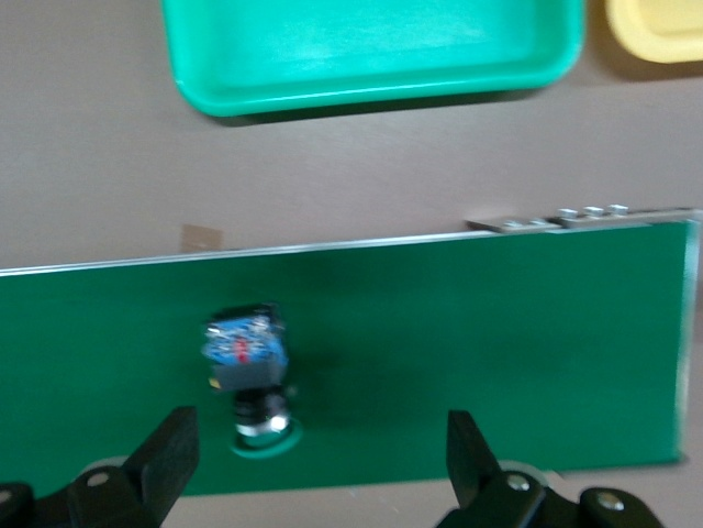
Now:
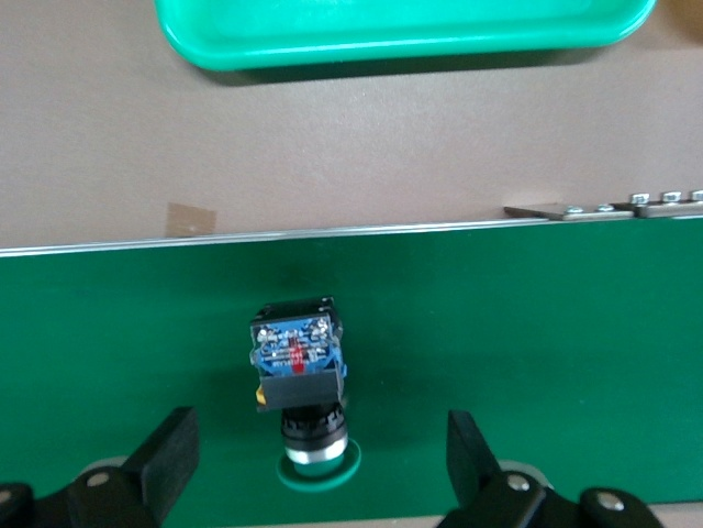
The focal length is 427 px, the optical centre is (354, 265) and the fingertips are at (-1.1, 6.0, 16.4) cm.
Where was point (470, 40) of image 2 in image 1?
[430, 85]
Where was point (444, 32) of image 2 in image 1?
[408, 79]
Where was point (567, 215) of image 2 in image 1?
[505, 227]
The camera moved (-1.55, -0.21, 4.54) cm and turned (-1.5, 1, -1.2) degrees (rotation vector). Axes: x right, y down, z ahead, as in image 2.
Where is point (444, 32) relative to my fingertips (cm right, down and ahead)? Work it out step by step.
In image 1: (408, 79)
Lens distortion: small
With the camera's turn undone = (408, 79) rotated by (1.5, -1, 1.2) degrees = (405, 67)
Parallax in x = 405 − 444 = -39 px
Pixels from centre = 405 − 354 = 51 px
Depth = (focal length × move right − pixels from centre × move ahead) ÷ parallax = (427 × (-1.55) − 51 × 4.54) ÷ (-39) = (-661.85 − 231.54) ÷ (-39) = -893.39 ÷ (-39) = 22.9 cm
Right of the camera ≈ 4.9 cm
Down from the camera ≈ -12.7 cm
Offset = (right, down, depth) − fingertips = (4.9, -12.7, 22.9) − (-1.1, 6.0, 16.4) = (6.0, -18.7, 6.5) cm
Between the fingers? no
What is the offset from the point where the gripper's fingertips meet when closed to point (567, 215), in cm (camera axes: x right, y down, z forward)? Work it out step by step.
In image 1: (505, 227)
Lens distortion: small
With the camera's turn undone = (505, 227) rotated by (1.5, -1, 1.2) degrees = (498, 219)
Parallax in x = 498 − 567 = -69 px
Pixels from centre = 498 − 354 = 144 px
Depth = (focal length × move right − pixels from centre × move ahead) ÷ parallax = (427 × (-1.55) − 144 × 4.54) ÷ (-69) = (-661.85 − 653.76) ÷ (-69) = -1315.61 ÷ (-69) = 19.1 cm
Right of the camera = (x − centre x) × depth ÷ focal length = (567 − 354) × 19.1 ÷ 427 = 9.5 cm
Down from the camera = (y − centre y) × depth ÷ focal length = (215 − 265) × 19.1 ÷ 427 = -2.2 cm
Offset = (right, down, depth) − fingertips = (9.5, -2.2, 19.1) − (-1.1, 6.0, 16.4) = (10.6, -8.2, 2.7) cm
Between the fingers? no
